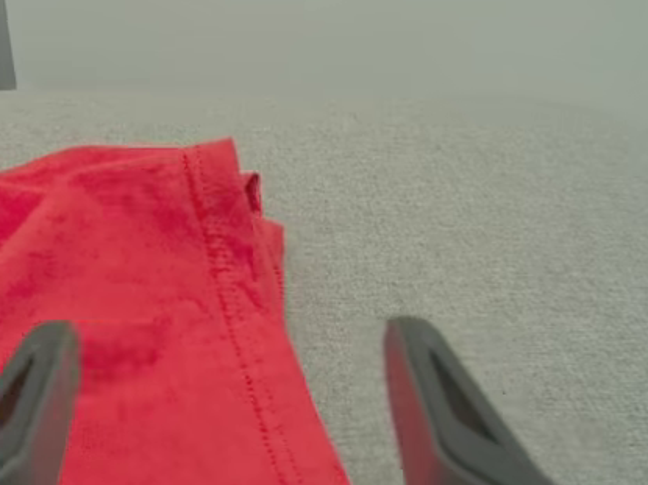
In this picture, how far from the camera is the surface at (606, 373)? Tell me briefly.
Roughly 276 millimetres.
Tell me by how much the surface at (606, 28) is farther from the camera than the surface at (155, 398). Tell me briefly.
by 600 millimetres
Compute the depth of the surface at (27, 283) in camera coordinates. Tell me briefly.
Around 215 millimetres.
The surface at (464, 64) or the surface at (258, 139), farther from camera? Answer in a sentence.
The surface at (464, 64), it's more distant.
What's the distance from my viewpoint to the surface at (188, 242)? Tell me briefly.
About 245 millimetres from the camera.
